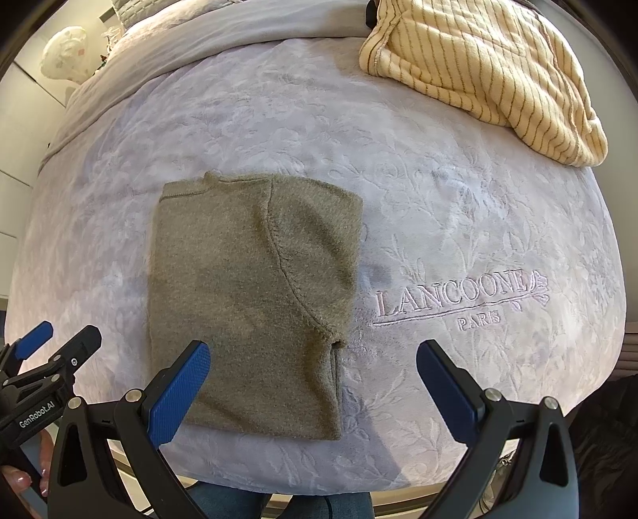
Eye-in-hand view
Tell me if the spot at pixel (129, 177) is beyond 70 centimetres from the camera. Reply YES or NO.
Answer:
NO.
Tell me the distance between the camera and the spot at pixel (402, 454). I need it in cm.
Answer:
Roughly 18 centimetres.
Based on this photo, what's the distance between the spot at pixel (503, 368) and the spot at pixel (402, 454), in cm?
Answer:
Roughly 14 centimetres.
dist the spot at pixel (332, 71) to the spot at pixel (324, 413), in cm?
Answer:
Roughly 49 centimetres.
Along the viewing direction, how far away is the spot at pixel (503, 368), in cm?
Answer:
Roughly 19 centimetres.
Could you estimate how far the spot at pixel (433, 310) is from the camera, in cm?
Answer:
Roughly 23 centimetres.
Which has the larger distance to the camera, the spot at pixel (324, 413) or the spot at pixel (332, 71)?
Answer:
The spot at pixel (332, 71).
Please tell me the depth of the spot at pixel (500, 348) as seen from the camera. I need it in cm.
Answer:
Roughly 20 centimetres.
